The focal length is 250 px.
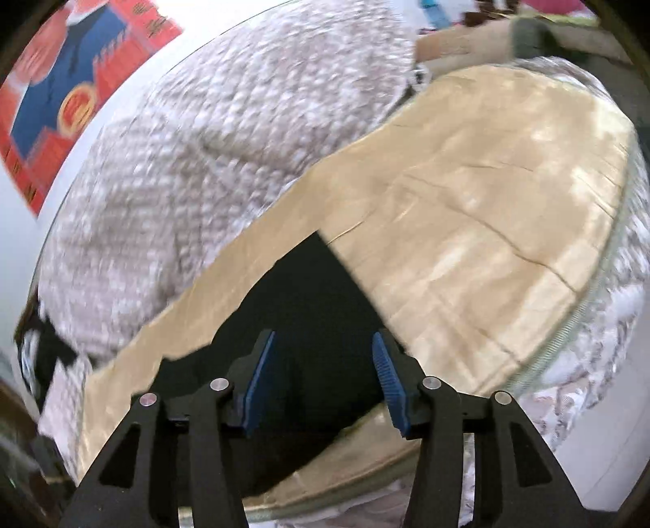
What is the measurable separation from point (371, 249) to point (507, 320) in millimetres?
142

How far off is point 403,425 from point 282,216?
1.286 feet

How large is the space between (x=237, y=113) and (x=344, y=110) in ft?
0.826

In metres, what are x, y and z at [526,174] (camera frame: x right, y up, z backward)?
(0.188, 0.091, -0.160)

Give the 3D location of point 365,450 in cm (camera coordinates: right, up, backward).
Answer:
(2.5, -10.5, -11.9)

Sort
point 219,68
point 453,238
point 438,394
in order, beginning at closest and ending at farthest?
point 438,394
point 453,238
point 219,68

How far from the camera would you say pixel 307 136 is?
0.500m

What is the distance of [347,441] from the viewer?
5.09 inches

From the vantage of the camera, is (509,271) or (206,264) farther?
(206,264)

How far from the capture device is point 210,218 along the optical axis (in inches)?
20.85

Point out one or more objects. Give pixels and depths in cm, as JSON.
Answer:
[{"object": "pants", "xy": [309, 309], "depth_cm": 19.5}]

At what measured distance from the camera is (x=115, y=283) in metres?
0.515

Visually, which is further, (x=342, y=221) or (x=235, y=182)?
(x=235, y=182)

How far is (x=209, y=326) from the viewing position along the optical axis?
1.109ft

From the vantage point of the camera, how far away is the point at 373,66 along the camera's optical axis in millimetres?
477

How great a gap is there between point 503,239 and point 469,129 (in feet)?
0.687

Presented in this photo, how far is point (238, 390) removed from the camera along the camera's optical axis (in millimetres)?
74

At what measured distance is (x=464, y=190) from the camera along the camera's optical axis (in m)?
0.200
